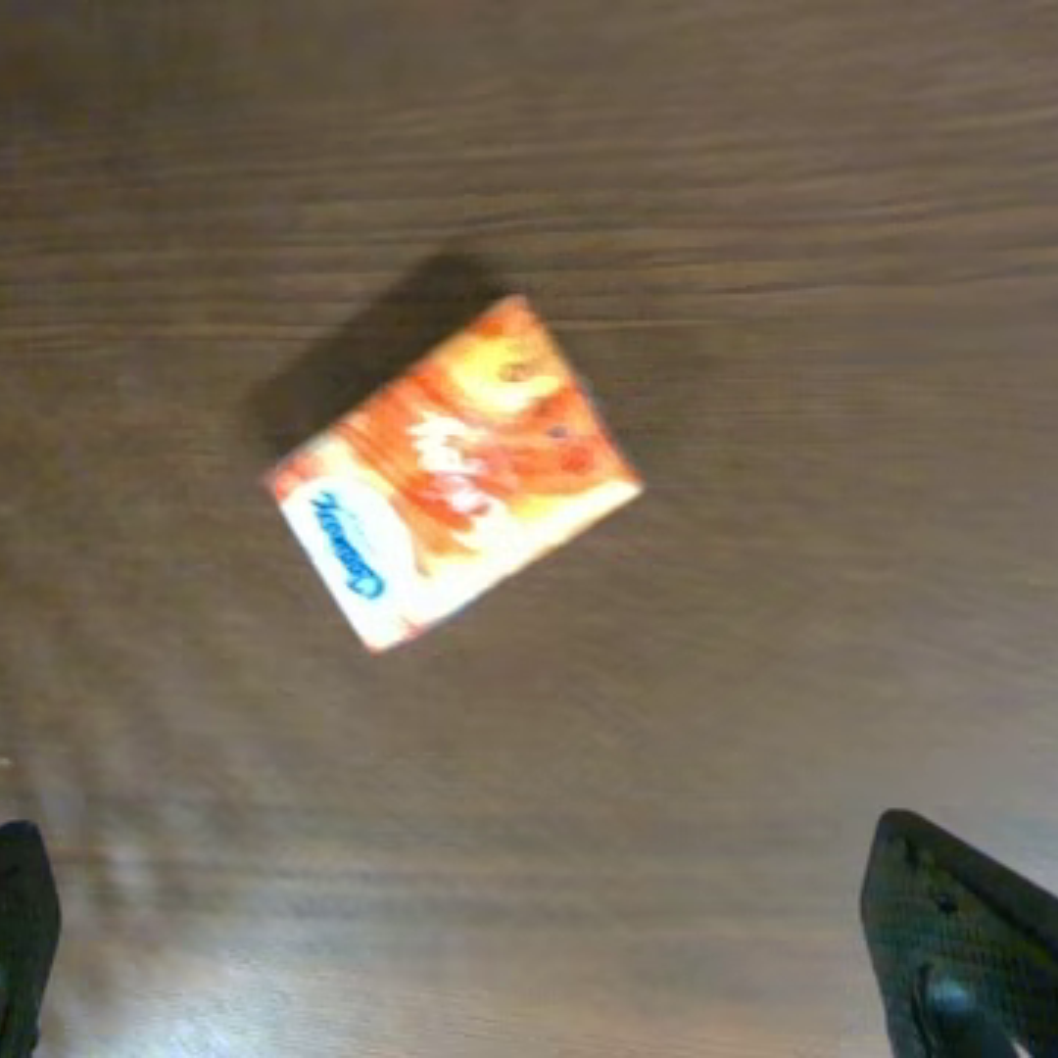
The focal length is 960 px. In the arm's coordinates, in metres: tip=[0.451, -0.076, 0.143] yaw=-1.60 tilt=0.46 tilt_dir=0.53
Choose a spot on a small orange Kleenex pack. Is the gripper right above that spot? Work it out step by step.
Small orange Kleenex pack: pixel (468, 468)
Where the gripper would land: (612, 624)
Offset right in the picture ~ -0.030 m
Offset up in the picture ~ 0.039 m
Picture right, in the arm's axes = (cos(yaw), sin(yaw)) = (cos(-1.60), sin(-1.60)) = (-0.029, -1.000)
Picture up, in the arm's axes = (-sin(yaw), cos(yaw)) = (1.000, -0.029)
Move = offset right * picture right + offset up * picture up = -0.030 * (-0.029, -1.000) + 0.039 * (1.000, -0.029) = (0.040, 0.029) m
New position = tip + move = (0.451, -0.076) + (0.040, 0.029) = (0.491, -0.047) m
Length of the move = sqrt(0.040**2 + 0.029**2) = 0.049 m
Lined up (within 0.02 m)? 0.049 >= 0.02, so no
